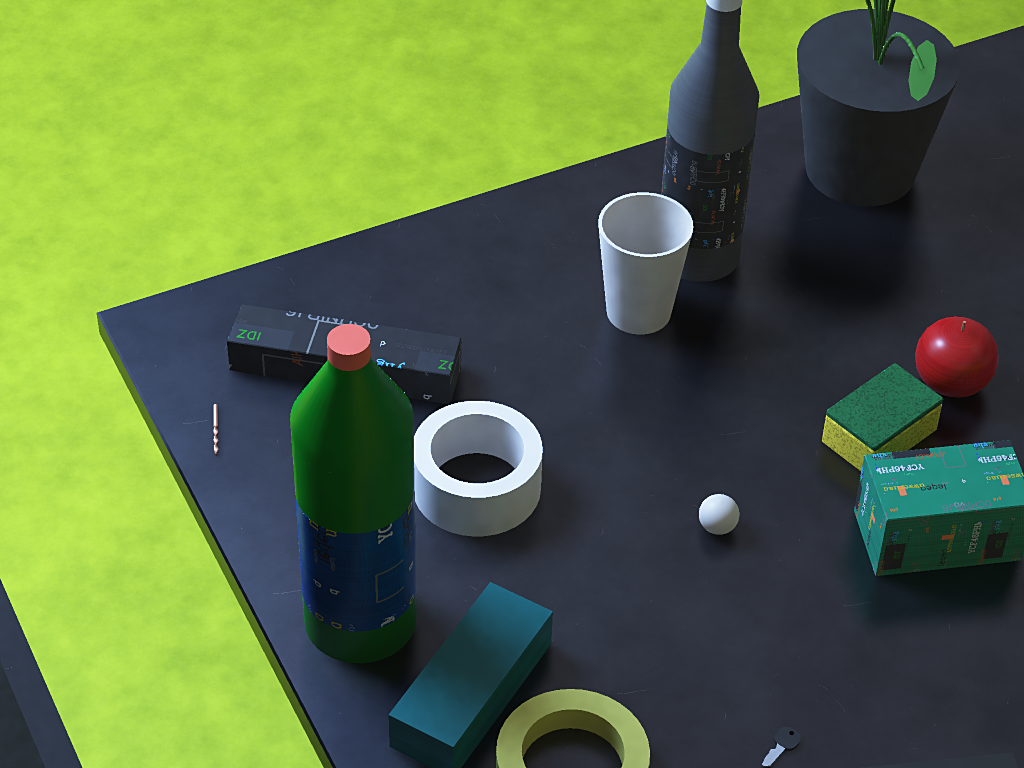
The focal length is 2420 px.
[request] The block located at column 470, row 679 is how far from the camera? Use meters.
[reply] 1.81 m, roughly.
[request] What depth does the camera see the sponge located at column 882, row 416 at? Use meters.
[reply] It's 2.00 m away.
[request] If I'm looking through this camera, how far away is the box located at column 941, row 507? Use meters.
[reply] I'd estimate 1.90 m.
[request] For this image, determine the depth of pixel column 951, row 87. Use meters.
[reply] Maybe 2.15 m.
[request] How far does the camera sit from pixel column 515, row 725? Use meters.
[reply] 1.80 m from the camera.
